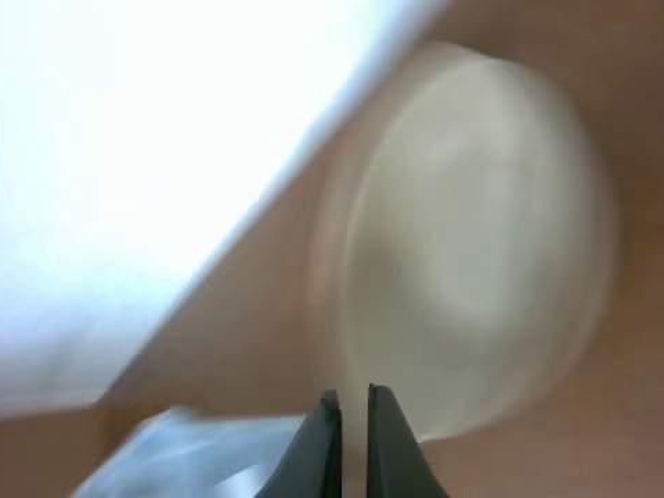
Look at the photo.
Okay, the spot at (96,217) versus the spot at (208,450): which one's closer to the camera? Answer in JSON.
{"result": "spot at (208,450)"}

